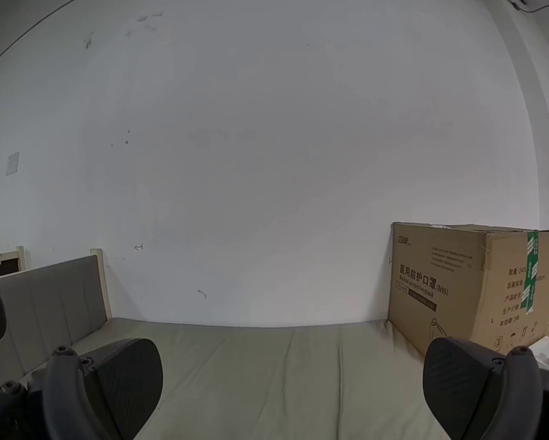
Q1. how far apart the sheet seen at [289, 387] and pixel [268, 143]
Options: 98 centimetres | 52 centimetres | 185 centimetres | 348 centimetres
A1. 98 centimetres

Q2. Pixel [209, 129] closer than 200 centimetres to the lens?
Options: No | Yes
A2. Yes

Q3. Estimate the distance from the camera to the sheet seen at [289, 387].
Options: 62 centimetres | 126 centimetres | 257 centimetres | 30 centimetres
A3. 62 centimetres

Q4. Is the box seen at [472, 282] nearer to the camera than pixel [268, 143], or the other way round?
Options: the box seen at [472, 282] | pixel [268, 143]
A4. the box seen at [472, 282]

